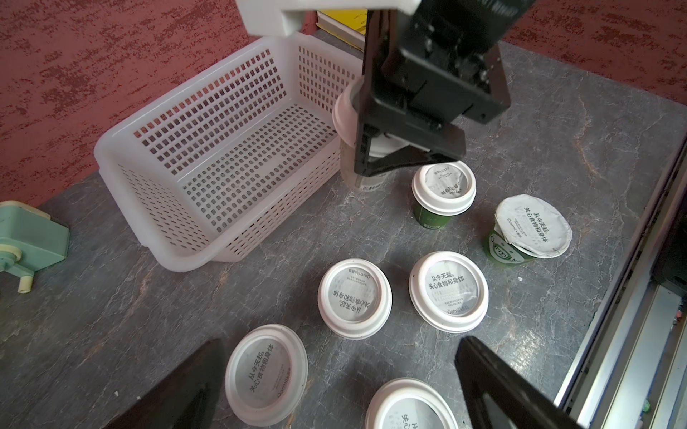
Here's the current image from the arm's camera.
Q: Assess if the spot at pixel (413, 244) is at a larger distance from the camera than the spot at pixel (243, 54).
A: nope
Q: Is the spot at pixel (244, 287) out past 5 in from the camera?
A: yep
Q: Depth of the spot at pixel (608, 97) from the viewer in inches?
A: 16.9 in
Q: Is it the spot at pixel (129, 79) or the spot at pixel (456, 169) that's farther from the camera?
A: the spot at pixel (129, 79)
